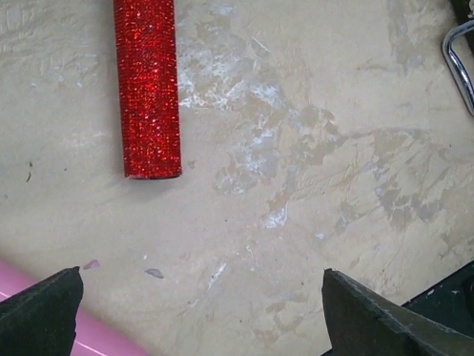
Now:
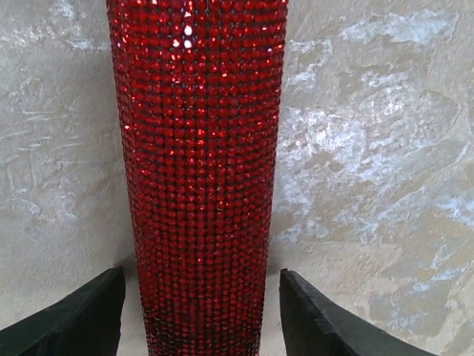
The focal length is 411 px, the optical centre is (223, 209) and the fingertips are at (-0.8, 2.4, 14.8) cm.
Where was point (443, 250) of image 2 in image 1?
[262, 117]
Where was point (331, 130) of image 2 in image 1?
[196, 48]
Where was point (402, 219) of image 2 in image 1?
[238, 97]
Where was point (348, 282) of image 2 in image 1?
[220, 134]
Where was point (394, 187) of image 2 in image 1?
[229, 79]
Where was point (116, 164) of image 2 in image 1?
[102, 57]
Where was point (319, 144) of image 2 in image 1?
[193, 55]
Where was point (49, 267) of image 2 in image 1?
[64, 114]
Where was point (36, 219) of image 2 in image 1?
[61, 84]
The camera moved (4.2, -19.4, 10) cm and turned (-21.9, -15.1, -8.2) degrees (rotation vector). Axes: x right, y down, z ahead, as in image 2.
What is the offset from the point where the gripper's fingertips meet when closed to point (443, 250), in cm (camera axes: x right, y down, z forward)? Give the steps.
Same point in image 1: (262, 117)
Lens distortion: small
Without the rotation = (262, 117) rotated by (21.9, 15.1, 8.2) degrees = (427, -71)
Disparity in y = -71 - 250 = -321 px
Pixels from centre = -71 - 209 = -280 px
Depth = (focal length × move down - pixels from centre × move ahead) / disparity = (411 × (-19.4) - (-280) × 10) / (-321) = (-7973.4 - (-2800)) / (-321) = -5173.4 / (-321) = 16.1 cm
Right of the camera = (x - centre x) × depth / focal length = (443 - 223) × 16.1 / 411 = 8.6 cm
Down from the camera = (y - centre y) × depth / focal length = (250 - 209) × 16.1 / 411 = 1.6 cm
Offset = (right, down, depth) - fingertips = (8.6, 1.6, 16.1) - (-0.8, 2.4, 14.8) = (9.4, -0.8, 1.3) cm
Is that point where the fingertips would close? no
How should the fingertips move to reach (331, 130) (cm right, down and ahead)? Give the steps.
Same point in image 1: (196, 48)
Lens distortion: small
Without the rotation = (196, 48) rotated by (21.9, 15.1, 8.2) degrees = (360, -182)
Disparity in y = -182 - 130 = -312 px
Pixels from centre = -182 - 209 = -391 px
Depth = (focal length × move down - pixels from centre × move ahead) / disparity = (411 × (-19.4) - (-391) × 10) / (-312) = (-7973.4 - (-3910)) / (-312) = -4063.4 / (-312) = 13.0 cm
Right of the camera = (x - centre x) × depth / focal length = (331 - 223) × 13.0 / 411 = 3.4 cm
Down from the camera = (y - centre y) × depth / focal length = (130 - 209) × 13.0 / 411 = -2.5 cm
Offset = (right, down, depth) - fingertips = (3.4, -2.5, 13.0) - (-0.8, 2.4, 14.8) = (4.2, -4.9, -1.8) cm
Is that point where the fingertips would close? no
